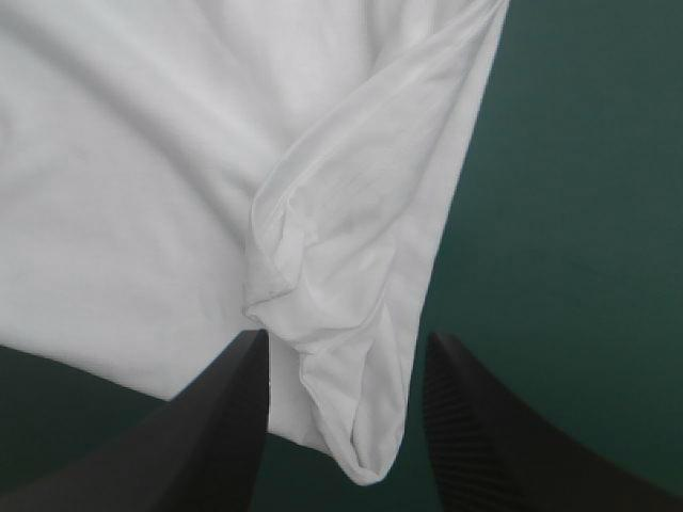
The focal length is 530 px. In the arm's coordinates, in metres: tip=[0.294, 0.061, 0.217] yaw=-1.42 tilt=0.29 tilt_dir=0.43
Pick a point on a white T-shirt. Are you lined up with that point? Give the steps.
White T-shirt: at (224, 168)
Going straight down, the gripper lands at: (364, 274)
Error right in the image ≈ -0.069 m
Error up in the image ≈ 0.050 m
Image right, in the arm's axes = (cos(yaw), sin(yaw)) = (cos(-1.42), sin(-1.42)) = (0.150, -0.989)
Image up, in the arm's axes = (-sin(yaw), cos(yaw)) = (0.989, 0.150)
Move = error right × image right + error up × image up = -0.069 × (0.150, -0.989) + 0.050 × (0.989, 0.150) = (0.039, 0.076) m
Target = tip + move = (0.294, 0.061) + (0.039, 0.076) = (0.333, 0.137) m
Distance to move = √(0.039² + 0.076²) = 0.085 m
Lined up (within 0.02 m)? 0.085 ≥ 0.02, so no
